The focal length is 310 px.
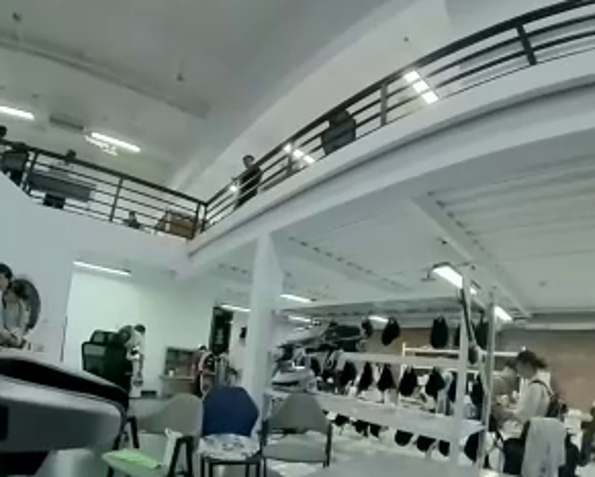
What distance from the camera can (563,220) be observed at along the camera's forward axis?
7.959ft

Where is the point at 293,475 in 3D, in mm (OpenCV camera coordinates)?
(-45, 1957, 2069)

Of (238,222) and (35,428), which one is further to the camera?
(238,222)

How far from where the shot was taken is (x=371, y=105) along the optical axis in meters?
2.92

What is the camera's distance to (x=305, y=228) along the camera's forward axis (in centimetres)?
309.9

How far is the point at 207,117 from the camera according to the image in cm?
655.0

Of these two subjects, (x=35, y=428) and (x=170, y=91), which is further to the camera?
(x=170, y=91)

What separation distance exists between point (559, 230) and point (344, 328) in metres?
2.38

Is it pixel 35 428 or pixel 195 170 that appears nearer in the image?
pixel 35 428

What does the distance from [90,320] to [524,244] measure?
6.22 m

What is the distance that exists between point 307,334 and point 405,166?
1.53 meters

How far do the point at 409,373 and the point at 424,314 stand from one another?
20.52 inches

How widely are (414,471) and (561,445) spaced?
1.33 m

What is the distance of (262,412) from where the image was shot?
2610 millimetres

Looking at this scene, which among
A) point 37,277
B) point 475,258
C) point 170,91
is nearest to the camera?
point 37,277

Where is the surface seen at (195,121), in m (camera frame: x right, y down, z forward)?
(-2.119, -2.527, 6.591)

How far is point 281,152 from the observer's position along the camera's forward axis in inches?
167.38

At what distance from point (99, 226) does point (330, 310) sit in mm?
3719

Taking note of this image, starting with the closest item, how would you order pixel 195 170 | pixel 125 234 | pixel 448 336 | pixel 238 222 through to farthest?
pixel 448 336 < pixel 238 222 < pixel 125 234 < pixel 195 170

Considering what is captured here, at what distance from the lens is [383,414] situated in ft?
6.04

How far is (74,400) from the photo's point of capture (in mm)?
123

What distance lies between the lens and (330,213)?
108.38 inches

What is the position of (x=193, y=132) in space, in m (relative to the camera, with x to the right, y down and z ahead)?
(-2.266, -2.418, 6.907)
